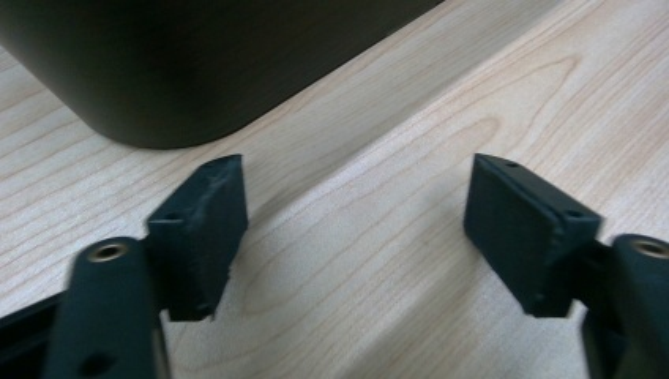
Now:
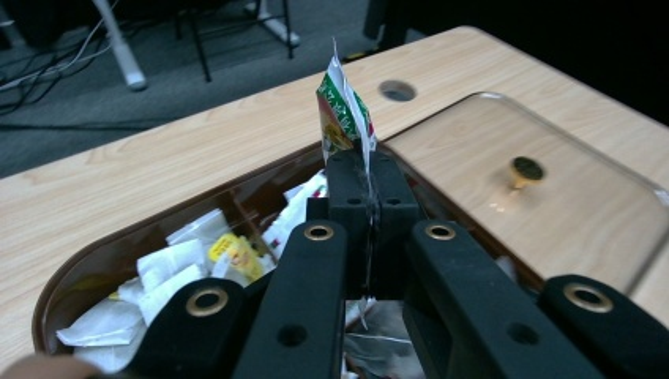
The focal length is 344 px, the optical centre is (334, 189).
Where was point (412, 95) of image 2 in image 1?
out of view
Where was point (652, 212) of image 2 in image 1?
out of view
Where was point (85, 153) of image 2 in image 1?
out of view
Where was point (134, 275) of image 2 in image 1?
out of view
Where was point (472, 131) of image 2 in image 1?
out of view
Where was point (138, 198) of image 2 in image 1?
out of view
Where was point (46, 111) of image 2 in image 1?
out of view
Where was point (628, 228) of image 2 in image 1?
out of view
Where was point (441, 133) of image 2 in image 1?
out of view
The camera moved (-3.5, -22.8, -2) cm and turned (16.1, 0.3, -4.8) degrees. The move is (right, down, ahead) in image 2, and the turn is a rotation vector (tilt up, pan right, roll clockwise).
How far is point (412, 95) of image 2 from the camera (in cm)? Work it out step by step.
Same point in image 1: out of view, so can't triangulate
Depth ≈ 44.3 cm
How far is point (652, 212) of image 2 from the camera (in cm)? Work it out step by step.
Same point in image 1: out of view, so can't triangulate
Depth ≈ 34.1 cm
